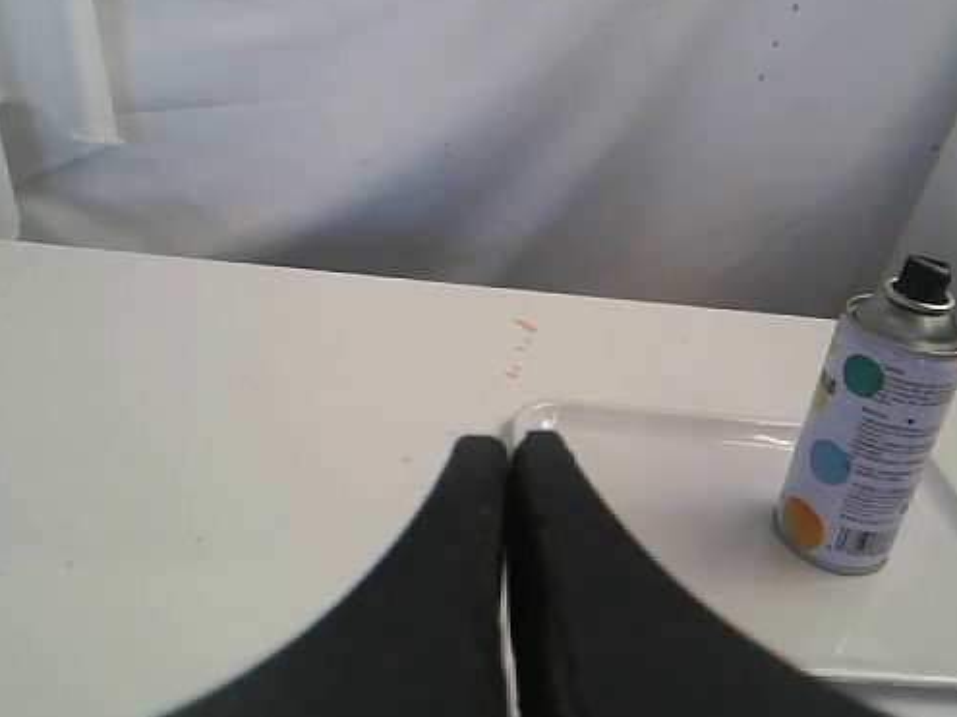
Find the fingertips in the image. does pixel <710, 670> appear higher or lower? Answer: In the image, pixel <710, 670> appears lower than the fingertips.
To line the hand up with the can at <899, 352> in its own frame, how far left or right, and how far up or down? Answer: You'd move 188 mm right and 118 mm down.
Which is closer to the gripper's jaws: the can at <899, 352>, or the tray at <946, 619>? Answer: Should be the can.
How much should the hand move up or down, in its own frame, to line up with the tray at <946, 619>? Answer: It's 256 mm down.
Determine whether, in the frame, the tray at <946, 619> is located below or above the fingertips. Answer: In the frame, the tray at <946, 619> is below the fingertips.
